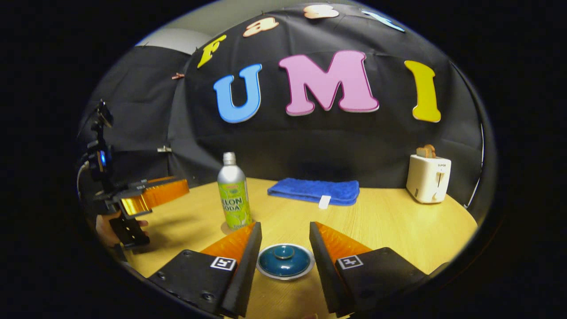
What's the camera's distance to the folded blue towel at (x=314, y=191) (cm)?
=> 50.6 cm.
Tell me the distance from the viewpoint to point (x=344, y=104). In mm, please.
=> 469 mm.
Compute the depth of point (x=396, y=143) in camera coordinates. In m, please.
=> 0.422 m.
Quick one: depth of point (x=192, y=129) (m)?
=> 0.919 m.
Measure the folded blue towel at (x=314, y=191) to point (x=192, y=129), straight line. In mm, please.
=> 1022 mm.
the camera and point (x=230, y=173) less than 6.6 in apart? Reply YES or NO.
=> NO.
